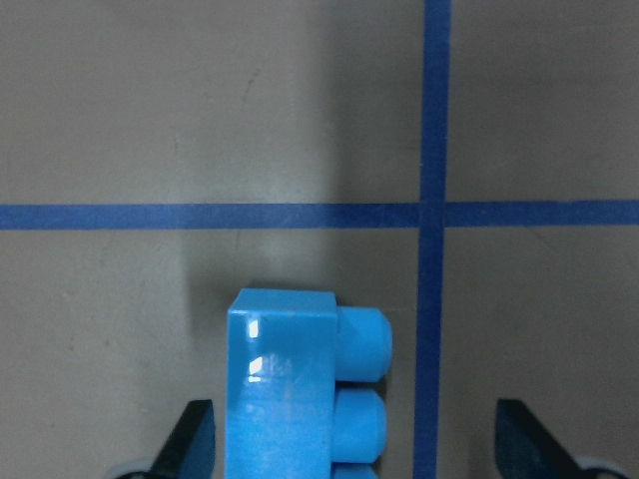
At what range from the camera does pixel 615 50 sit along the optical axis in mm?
173

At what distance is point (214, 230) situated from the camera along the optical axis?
183mm

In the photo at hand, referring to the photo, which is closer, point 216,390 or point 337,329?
point 337,329

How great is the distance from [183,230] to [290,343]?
0.064m

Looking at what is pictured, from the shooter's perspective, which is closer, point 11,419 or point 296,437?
point 296,437

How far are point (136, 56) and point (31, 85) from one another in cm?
4.2

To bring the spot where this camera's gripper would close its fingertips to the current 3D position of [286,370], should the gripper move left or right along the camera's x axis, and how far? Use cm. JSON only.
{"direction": "left", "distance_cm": 2.5}

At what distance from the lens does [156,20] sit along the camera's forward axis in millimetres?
172

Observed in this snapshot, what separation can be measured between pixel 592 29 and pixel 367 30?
0.084 meters

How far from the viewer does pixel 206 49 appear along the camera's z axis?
0.174 meters

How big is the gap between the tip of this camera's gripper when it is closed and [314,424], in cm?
1.7

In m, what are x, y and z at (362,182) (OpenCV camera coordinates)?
(0.016, -0.023, 0.180)

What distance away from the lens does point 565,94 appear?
0.175 meters

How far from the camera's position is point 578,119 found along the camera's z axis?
176 mm

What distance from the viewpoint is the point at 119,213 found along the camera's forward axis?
18.2 cm

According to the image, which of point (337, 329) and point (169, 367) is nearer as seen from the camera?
point (337, 329)

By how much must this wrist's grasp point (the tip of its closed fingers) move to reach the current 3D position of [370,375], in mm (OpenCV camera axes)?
(5, -9, 6)

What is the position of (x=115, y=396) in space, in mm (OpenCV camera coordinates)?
(-86, 65, 193)

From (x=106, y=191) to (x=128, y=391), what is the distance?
8.3cm

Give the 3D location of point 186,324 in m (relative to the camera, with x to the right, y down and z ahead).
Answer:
(-0.055, 0.034, 0.188)

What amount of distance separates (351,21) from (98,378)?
174 millimetres

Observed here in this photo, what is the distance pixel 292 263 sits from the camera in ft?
0.606

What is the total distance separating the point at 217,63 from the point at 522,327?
159 mm

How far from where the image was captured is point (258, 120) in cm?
17.7

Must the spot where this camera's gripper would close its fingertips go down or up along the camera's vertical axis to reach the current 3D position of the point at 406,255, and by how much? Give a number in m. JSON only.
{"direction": "up", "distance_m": 0.052}
